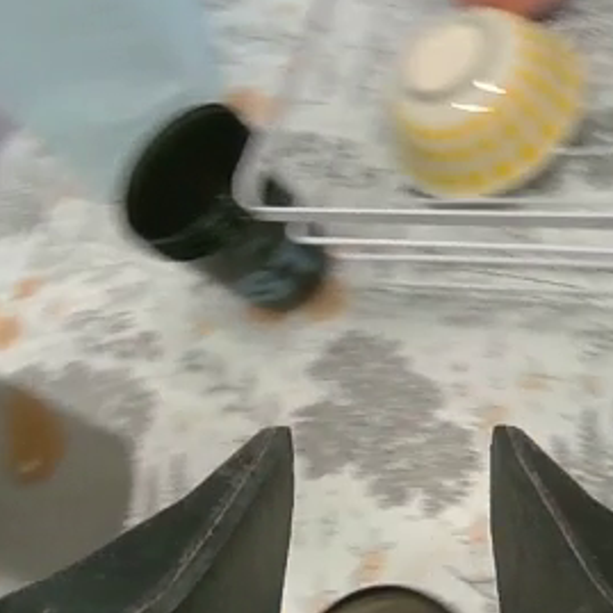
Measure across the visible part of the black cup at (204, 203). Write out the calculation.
Actual size ≈ 11.7 cm
Edges: (160, 132), (269, 309)
Apparent size = √((269 - 160)² + (309 - 132)²) = 208 px
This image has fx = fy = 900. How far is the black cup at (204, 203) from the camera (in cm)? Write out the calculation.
Distance from the camera = focal length · actual size / apparent size = 900 · 11.7 / 208 = 50.6 cm
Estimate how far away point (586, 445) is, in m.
0.432
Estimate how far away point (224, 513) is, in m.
0.103
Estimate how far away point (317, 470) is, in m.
0.493
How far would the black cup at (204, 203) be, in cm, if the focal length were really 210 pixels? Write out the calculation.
Distance from the camera = focal length · actual size / apparent size = 210 · 11.7 / 208 = 11.8 cm
